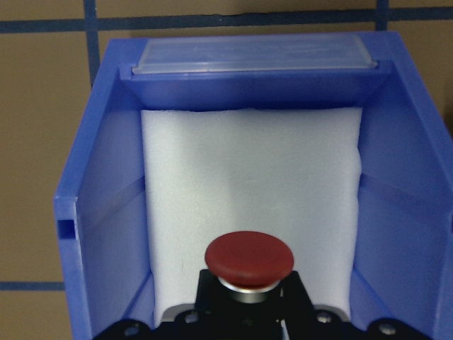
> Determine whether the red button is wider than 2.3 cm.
Yes.
